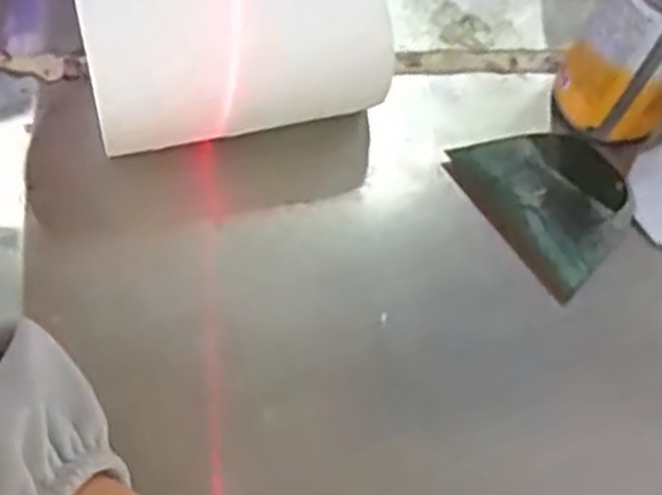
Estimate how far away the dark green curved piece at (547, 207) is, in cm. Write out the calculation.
Opposite edges: (447, 150), (573, 298)
Physical span: about 8.7 cm
Span in pixels = sqrt((573 - 447)^2 + (298 - 150)^2) = 194 px
Focal length: about 890 px
Distance from the camera = focal length * physical span / span in pixels = 890 * 8.7 / 194 = 39.9 cm
